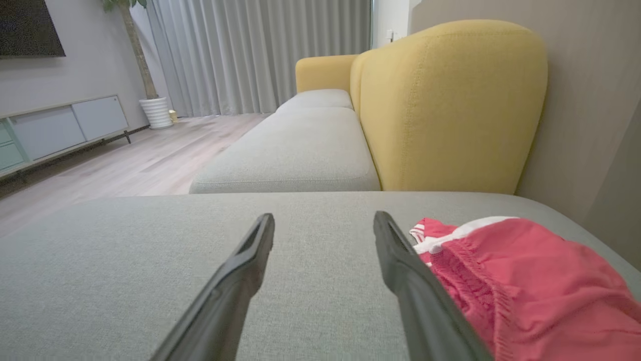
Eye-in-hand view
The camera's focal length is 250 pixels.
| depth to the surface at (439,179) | 23 inches. |
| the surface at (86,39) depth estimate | 93 inches. |
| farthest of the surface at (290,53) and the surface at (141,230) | The surface at (290,53). |
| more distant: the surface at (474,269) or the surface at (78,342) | The surface at (78,342). |
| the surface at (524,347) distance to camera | 6 inches. |
